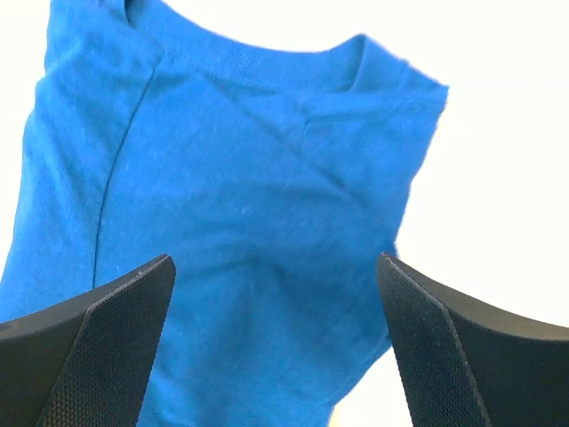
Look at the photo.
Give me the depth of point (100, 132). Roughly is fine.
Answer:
8 inches.
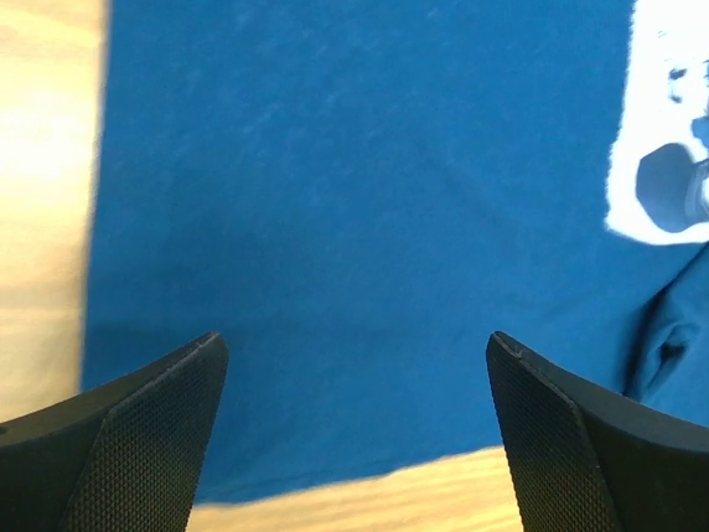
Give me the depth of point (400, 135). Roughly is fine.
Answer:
9 inches.
